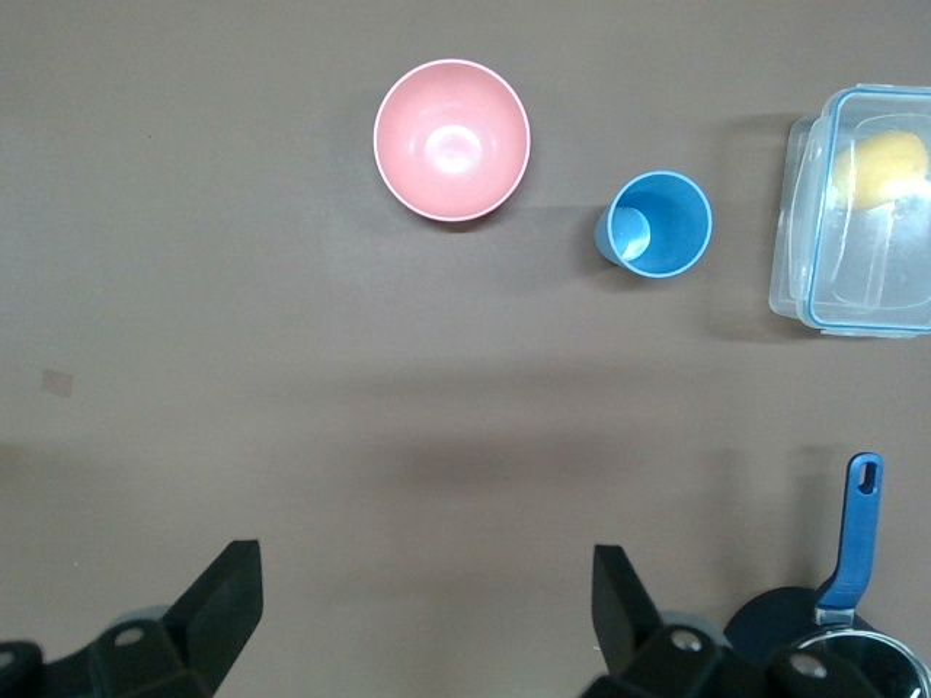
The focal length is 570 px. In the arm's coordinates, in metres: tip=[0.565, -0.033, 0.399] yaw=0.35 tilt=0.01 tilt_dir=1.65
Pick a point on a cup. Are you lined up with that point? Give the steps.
Cup: pixel (658, 224)
Where the gripper would land: (453, 370)
Offset right in the image ≈ 0.194 m
Offset up in the image ≈ 0.139 m
Image right, in the arm's axes = (cos(yaw), sin(yaw)) = (cos(0.35), sin(0.35)) = (0.939, 0.343)
Image up, in the arm's axes = (-sin(yaw), cos(yaw)) = (-0.343, 0.939)
Move = offset right * image right + offset up * image up = 0.194 * (0.939, 0.343) + 0.139 * (-0.343, 0.939) = (0.134, 0.197) m
Goal = tip + move = (0.565, -0.033) + (0.134, 0.197) = (0.699, 0.164) m
Length of the move = sqrt(0.134^2 + 0.197^2) = 0.238 m
Lined up (within 0.02 m)? 0.238 >= 0.02, so no
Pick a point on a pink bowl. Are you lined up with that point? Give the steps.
Pink bowl: pixel (453, 141)
Where the gripper would land: (453, 370)
Offset right in the image ≈ 0.004 m
Offset up in the image ≈ 0.217 m
Image right, in the arm's axes = (cos(yaw), sin(yaw)) = (cos(0.35), sin(0.35)) = (0.939, 0.343)
Image up, in the arm's axes = (-sin(yaw), cos(yaw)) = (-0.343, 0.939)
Move = offset right * image right + offset up * image up = 0.004 * (0.939, 0.343) + 0.217 * (-0.343, 0.939) = (-0.071, 0.205) m
Goal = tip + move = (0.565, -0.033) + (-0.071, 0.205) = (0.494, 0.172) m
Length of the move = sqrt((-0.071)^2 + 0.205^2) = 0.217 m
Lined up (within 0.02 m)? 0.217 >= 0.02, so no
